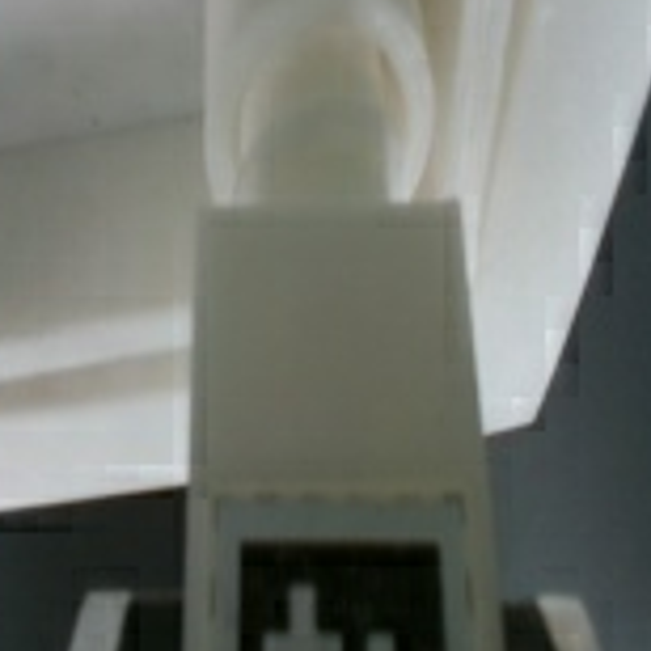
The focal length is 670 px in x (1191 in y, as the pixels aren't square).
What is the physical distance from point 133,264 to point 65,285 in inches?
0.51

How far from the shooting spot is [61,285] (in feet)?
0.403

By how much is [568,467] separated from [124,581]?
5.80 inches

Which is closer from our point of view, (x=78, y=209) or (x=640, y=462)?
(x=78, y=209)

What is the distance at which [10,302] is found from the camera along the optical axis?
12.1 centimetres

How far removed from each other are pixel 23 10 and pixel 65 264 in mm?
27

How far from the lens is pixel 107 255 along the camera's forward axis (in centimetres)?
12.4

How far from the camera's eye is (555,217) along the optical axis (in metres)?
0.111

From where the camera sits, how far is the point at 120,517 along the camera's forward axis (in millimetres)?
205

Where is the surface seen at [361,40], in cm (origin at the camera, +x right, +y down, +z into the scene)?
(0.5, -2.1, 8.8)

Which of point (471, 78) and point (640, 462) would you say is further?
point (640, 462)

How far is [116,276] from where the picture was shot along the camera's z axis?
0.123 m

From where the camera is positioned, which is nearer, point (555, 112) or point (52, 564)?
point (555, 112)

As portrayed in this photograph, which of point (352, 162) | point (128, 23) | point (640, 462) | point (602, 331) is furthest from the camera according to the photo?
point (640, 462)

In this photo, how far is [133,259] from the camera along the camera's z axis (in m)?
0.124

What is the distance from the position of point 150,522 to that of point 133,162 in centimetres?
9.9

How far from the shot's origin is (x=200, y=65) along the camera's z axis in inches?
4.79

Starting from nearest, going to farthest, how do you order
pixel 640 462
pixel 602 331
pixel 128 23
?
pixel 128 23 → pixel 602 331 → pixel 640 462

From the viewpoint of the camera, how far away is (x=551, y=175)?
0.106 m

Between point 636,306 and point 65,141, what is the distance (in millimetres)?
142

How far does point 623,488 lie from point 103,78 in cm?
18.5

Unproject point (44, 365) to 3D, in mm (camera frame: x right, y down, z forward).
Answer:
(-52, 4, 120)

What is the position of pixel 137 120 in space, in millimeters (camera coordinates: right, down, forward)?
(-36, -22, 126)
